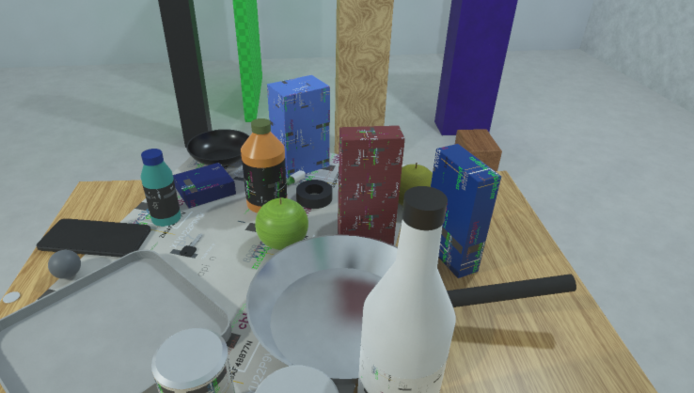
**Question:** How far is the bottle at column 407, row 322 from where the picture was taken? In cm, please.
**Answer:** 36.7 centimeters

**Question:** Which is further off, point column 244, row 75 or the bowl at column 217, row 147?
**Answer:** point column 244, row 75

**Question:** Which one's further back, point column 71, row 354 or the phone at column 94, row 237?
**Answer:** the phone at column 94, row 237

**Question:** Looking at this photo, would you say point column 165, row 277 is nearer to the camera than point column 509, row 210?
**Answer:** yes

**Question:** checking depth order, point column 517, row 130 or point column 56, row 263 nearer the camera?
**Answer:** point column 56, row 263

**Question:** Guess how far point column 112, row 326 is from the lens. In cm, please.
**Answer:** 60.8 centimeters

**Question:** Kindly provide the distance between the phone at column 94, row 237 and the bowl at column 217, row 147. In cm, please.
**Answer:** 31.8 centimeters

